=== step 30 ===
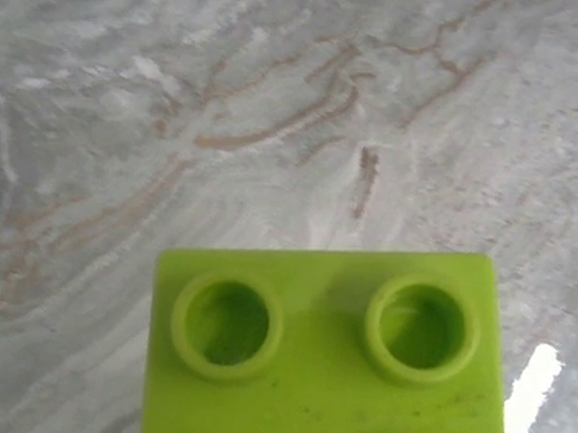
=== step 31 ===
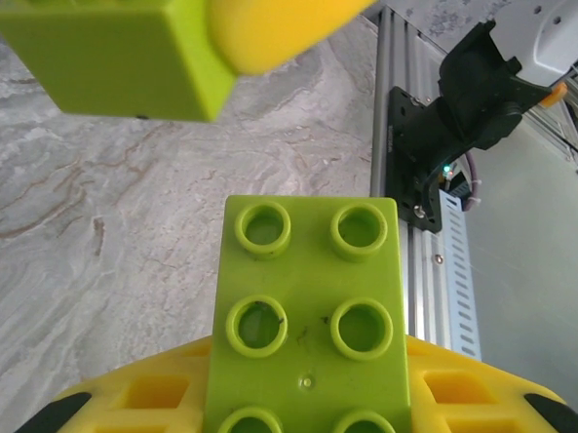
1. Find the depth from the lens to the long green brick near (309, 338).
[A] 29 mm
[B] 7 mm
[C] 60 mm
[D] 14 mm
C
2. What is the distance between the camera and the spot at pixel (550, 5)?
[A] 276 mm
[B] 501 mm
A
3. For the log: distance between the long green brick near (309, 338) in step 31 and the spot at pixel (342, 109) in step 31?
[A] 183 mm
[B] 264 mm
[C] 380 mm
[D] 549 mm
C
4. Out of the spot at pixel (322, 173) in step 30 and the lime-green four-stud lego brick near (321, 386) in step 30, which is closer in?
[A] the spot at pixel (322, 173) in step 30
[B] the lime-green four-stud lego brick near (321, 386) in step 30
B
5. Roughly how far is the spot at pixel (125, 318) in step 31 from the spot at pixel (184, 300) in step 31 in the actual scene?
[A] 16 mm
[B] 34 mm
B
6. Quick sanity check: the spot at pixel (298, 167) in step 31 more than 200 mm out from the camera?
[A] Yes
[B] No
A
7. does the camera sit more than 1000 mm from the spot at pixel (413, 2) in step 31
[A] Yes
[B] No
B
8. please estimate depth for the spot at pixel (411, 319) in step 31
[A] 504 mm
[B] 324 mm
B
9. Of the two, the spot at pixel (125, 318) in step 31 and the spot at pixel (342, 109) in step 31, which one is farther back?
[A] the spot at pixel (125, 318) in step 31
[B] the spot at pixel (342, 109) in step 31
B
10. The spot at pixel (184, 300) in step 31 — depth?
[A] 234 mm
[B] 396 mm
A
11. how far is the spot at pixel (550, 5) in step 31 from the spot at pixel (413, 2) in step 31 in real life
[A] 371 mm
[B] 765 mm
A
